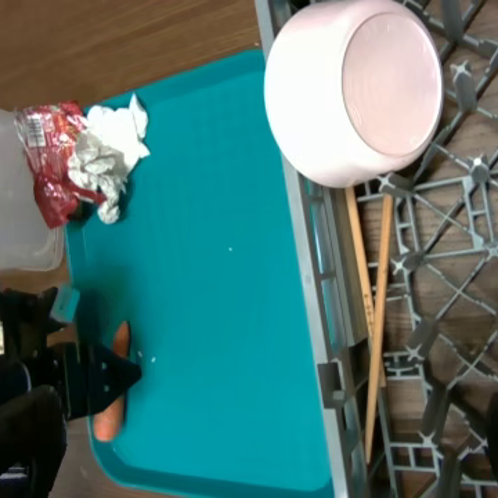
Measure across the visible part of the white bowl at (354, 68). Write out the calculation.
Real size ≈ 10.7 cm
Opposite edges: (266, 99), (442, 86)
Size in pixels = √((442 - 266)² + (99 - 86)²) = 176 px
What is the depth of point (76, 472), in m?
0.534
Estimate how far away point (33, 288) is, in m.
0.556
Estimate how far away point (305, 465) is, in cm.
39.8
